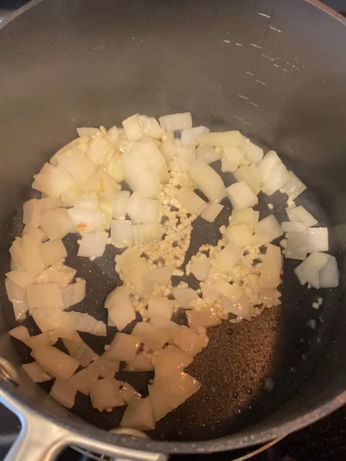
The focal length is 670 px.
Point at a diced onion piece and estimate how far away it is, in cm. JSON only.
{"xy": [171, 393], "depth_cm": 30.5}
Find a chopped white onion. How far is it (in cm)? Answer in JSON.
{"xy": [120, 307], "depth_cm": 32.4}
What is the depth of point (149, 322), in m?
0.324
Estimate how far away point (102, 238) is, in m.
0.341
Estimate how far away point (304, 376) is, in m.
0.318
